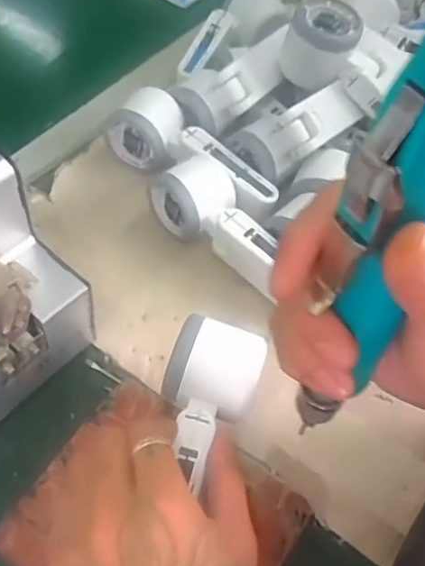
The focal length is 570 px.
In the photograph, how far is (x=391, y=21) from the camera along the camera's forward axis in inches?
21.42

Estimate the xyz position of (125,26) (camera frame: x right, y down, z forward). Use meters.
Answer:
(-0.182, -0.527, 1.204)

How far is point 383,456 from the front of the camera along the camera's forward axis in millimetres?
394

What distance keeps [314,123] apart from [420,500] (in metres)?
0.294

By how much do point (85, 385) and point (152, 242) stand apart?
13.5 cm

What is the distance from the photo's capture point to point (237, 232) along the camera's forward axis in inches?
17.31

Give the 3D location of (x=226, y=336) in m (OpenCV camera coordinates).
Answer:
(0.008, 0.034, 0.354)

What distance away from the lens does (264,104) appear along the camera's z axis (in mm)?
526

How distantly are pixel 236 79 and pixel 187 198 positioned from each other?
0.123 metres

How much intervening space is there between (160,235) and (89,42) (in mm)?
923

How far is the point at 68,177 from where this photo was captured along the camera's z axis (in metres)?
0.506

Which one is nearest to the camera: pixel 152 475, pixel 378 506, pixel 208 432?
pixel 152 475

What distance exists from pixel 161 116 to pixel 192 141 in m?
0.034

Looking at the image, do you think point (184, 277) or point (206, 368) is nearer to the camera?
point (206, 368)

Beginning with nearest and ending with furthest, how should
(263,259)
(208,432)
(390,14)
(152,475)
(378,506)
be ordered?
1. (152,475)
2. (208,432)
3. (378,506)
4. (263,259)
5. (390,14)

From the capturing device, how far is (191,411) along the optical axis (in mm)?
323

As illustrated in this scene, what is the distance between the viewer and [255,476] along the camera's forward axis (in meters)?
0.336

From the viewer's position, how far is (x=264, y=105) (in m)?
0.526

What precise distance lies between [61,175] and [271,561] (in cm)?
36.1

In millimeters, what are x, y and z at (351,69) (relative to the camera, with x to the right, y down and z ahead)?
(111, -172, 481)

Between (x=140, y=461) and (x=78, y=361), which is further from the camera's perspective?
(x=78, y=361)

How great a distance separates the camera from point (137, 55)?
1.264 m
